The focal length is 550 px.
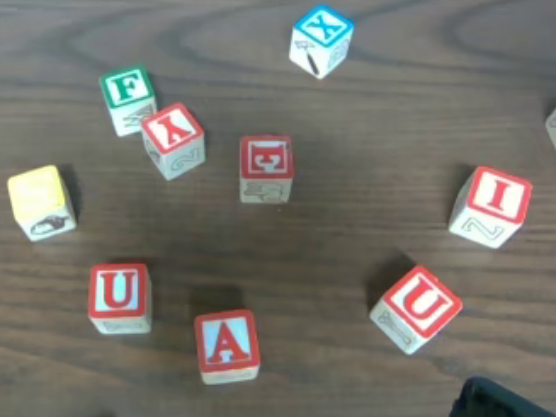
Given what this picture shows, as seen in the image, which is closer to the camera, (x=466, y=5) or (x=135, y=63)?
(x=135, y=63)

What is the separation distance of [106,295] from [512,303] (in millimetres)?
226

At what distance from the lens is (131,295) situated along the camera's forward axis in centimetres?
28.3

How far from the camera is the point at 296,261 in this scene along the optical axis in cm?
33.5

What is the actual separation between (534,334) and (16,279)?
11.68 inches

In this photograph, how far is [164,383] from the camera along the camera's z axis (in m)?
0.293

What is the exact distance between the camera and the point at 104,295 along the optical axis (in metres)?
0.282

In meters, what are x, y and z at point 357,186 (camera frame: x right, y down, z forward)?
(0.048, -0.014, 0.363)

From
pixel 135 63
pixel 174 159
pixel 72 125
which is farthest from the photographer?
pixel 135 63

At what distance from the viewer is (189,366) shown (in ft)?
0.981

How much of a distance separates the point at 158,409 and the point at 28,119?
0.720 feet

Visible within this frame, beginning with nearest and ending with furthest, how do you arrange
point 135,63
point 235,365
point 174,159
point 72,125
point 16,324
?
point 235,365
point 16,324
point 174,159
point 72,125
point 135,63

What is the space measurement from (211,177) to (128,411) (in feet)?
0.498

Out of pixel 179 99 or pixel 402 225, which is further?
pixel 179 99

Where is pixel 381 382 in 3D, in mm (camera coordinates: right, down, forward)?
(54, 93, 306)

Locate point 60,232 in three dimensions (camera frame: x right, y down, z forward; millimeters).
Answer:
(-136, 15, 328)

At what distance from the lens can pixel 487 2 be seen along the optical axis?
17.74 inches

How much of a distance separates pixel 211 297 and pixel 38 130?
172 millimetres

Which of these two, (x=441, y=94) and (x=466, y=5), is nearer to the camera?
(x=441, y=94)

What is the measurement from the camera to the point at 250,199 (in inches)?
13.57

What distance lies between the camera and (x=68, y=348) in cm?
29.7

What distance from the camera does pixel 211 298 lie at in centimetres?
31.9

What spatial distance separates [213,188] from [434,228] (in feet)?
0.448
